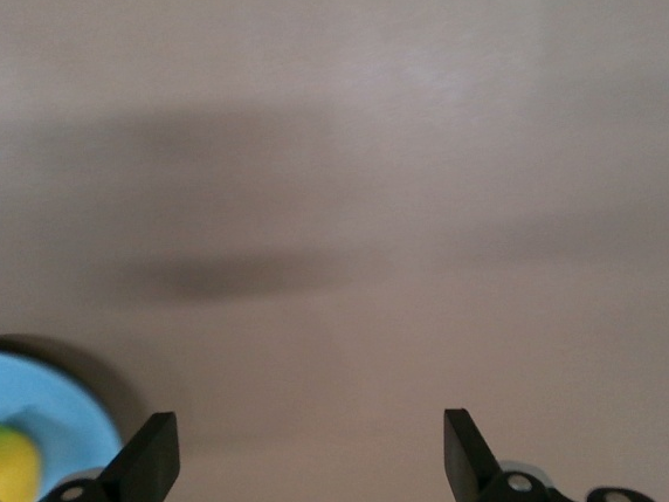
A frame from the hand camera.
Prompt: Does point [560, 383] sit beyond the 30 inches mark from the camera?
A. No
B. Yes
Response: A

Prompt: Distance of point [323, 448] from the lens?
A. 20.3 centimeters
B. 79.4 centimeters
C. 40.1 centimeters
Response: C

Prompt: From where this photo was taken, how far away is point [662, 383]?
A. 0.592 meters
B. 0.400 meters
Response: B

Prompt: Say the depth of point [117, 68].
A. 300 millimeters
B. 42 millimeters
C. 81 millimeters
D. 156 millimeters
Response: A

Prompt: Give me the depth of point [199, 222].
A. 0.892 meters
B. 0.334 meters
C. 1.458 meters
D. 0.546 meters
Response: B

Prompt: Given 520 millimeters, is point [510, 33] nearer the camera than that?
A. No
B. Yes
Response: B

